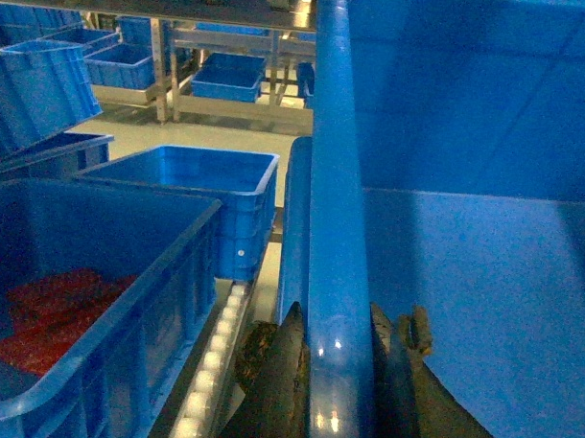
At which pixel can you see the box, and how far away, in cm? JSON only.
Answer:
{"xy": [486, 277], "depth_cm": 28.3}

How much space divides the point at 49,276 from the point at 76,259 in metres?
0.056

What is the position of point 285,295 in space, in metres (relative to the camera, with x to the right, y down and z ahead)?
(-0.002, 0.023, 0.114)

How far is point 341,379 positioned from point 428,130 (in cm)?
23.2

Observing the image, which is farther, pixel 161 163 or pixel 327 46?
pixel 161 163

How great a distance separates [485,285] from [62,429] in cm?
30.2

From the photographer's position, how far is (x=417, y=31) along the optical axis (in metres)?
0.216

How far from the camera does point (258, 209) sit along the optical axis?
671mm

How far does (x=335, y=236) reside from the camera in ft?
0.342

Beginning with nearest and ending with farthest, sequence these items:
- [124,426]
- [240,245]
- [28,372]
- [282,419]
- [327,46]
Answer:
[282,419]
[327,46]
[124,426]
[28,372]
[240,245]

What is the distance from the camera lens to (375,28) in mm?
217

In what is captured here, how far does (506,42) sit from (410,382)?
9.06 inches

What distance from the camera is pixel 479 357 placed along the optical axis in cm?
25.2

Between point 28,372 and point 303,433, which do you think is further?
point 28,372

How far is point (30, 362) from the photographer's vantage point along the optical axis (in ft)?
1.460

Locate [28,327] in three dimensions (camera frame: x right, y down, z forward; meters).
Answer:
(-0.336, 0.139, 0.497)

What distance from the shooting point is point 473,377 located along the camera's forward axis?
0.804 feet

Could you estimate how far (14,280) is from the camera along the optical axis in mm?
612
